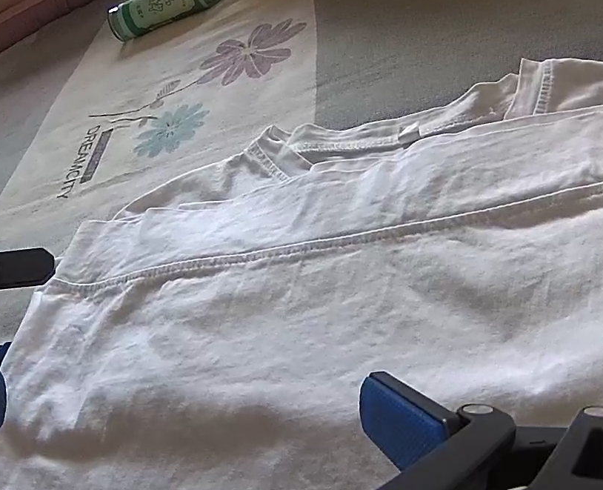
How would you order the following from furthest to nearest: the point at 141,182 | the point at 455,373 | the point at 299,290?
the point at 141,182
the point at 299,290
the point at 455,373

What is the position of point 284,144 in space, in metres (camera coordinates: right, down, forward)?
(-0.010, -0.065, 0.357)

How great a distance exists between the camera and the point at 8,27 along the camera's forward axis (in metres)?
0.943

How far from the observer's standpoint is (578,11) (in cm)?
33.2

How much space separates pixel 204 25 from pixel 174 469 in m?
0.492

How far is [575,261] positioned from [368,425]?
0.135 meters

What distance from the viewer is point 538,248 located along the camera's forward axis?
22.9 cm

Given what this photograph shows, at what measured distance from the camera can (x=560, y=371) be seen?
0.622 ft

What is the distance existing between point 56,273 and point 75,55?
0.485 metres

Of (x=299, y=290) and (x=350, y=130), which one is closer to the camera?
(x=299, y=290)

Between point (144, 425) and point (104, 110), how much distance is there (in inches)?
15.59

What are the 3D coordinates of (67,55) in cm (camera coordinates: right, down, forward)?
(-34.0, -28.6, 73.3)

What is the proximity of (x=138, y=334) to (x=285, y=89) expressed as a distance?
23.0 centimetres

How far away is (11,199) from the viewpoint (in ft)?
1.625

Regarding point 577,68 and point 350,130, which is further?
point 350,130

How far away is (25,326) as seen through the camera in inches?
13.63

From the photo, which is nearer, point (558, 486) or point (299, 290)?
point (558, 486)

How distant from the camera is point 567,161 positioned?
0.816 feet

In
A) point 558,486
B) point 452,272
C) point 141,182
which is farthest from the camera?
point 141,182

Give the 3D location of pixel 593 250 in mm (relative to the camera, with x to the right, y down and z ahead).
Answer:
(128, 2, 215)

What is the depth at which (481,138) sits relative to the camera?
283 mm

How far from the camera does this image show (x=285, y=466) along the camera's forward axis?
0.215 metres
